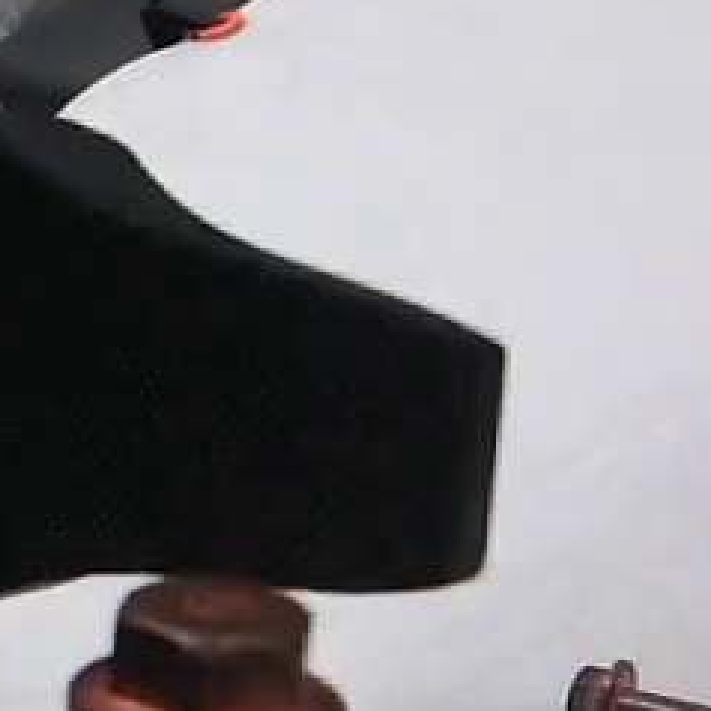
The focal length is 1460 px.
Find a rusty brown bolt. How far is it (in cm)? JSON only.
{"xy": [201, 679], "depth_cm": 9.9}
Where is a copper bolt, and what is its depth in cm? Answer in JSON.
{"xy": [604, 709], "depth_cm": 28.8}
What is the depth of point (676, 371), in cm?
37.5
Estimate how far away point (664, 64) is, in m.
0.491
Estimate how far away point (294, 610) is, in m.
0.105
